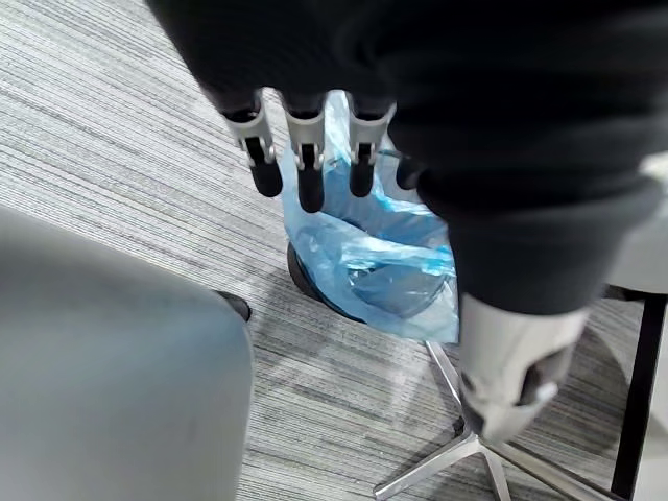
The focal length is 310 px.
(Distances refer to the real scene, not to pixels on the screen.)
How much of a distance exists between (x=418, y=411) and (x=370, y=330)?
0.189 m

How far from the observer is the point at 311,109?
109 mm

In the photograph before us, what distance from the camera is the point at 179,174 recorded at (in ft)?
1.731

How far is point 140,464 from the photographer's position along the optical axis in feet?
0.362

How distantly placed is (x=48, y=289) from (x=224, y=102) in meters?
0.083

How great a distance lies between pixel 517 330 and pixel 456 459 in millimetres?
664

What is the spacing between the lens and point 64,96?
489 mm

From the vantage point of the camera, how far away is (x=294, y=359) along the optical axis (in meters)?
0.558

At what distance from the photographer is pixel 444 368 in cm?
61.3

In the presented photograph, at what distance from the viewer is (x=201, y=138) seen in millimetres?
545

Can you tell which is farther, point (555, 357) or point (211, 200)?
point (211, 200)

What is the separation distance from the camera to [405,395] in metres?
0.616

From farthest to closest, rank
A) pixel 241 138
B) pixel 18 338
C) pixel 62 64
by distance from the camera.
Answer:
pixel 62 64, pixel 241 138, pixel 18 338

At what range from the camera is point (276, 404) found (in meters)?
0.542

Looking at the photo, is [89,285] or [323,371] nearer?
[89,285]

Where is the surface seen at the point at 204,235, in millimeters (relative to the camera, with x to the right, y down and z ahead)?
(-233, -40, 530)

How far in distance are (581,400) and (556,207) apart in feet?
3.109

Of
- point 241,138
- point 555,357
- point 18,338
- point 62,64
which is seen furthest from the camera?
point 62,64

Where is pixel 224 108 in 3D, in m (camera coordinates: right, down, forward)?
(-0.038, -0.049, 0.103)

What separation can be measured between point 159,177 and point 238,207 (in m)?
0.130

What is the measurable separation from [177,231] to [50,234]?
43.4 cm

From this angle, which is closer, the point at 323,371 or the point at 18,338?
the point at 18,338

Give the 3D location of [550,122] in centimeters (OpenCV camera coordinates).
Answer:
(2.7, -1.8, 4.1)
